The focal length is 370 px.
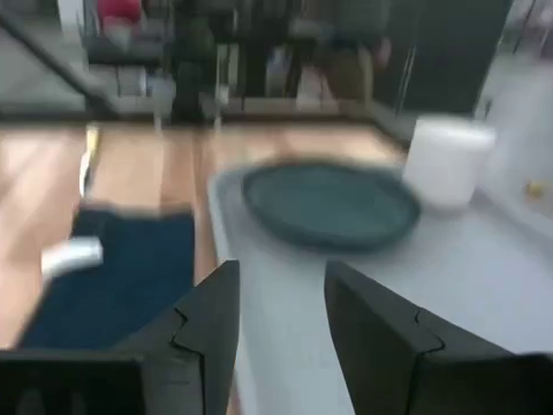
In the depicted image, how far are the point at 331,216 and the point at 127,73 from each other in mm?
914

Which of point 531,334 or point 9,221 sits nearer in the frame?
point 531,334

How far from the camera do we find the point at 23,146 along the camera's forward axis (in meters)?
0.541

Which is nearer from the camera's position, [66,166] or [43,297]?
[43,297]

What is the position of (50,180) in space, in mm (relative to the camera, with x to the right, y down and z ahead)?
(-289, -35, 454)

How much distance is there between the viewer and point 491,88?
540.8 centimetres

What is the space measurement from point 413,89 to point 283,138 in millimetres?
4233

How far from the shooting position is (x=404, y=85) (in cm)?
439.4

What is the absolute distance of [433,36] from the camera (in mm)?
4173

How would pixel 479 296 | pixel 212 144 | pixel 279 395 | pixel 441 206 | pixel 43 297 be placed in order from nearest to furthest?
pixel 279 395
pixel 43 297
pixel 479 296
pixel 441 206
pixel 212 144

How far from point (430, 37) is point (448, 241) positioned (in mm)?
4447

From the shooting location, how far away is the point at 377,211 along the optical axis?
1.457ft

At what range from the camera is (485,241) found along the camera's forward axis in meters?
0.422

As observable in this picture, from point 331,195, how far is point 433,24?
4.437 m

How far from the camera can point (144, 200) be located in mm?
436

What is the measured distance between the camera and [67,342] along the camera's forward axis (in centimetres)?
24.3

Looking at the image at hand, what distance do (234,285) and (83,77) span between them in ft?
2.193

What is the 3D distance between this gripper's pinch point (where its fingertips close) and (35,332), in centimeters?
23.0

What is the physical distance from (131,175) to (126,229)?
0.507ft

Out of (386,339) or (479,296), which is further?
(479,296)

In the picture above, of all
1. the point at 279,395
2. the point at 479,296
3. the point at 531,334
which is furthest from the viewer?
the point at 479,296

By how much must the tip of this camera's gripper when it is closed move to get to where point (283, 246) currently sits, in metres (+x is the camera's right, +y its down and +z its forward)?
(0.005, 0.020, 0.268)

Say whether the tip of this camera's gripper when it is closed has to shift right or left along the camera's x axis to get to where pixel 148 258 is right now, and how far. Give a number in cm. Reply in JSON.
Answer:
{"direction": "left", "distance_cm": 11.8}

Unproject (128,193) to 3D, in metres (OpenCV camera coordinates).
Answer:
(-0.182, -0.018, 0.446)

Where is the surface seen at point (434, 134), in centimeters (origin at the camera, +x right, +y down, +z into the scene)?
(17.6, -8.2, 43.3)

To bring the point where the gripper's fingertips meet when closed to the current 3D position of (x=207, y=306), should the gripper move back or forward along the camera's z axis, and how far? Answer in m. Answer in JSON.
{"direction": "back", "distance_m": 0.036}

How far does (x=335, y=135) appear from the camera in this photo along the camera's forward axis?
71.7cm
